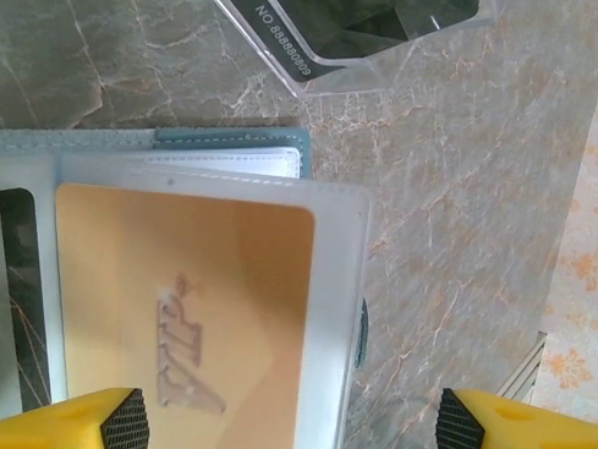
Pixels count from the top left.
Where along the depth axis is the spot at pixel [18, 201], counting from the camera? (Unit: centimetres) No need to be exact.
9 cm
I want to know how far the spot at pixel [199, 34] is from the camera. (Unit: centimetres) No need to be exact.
12 cm
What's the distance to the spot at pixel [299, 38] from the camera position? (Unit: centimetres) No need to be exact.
13 cm
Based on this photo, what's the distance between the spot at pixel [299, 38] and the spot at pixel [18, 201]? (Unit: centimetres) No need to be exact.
8 cm
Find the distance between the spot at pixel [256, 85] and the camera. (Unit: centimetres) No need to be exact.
14 cm
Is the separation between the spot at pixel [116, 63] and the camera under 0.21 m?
yes
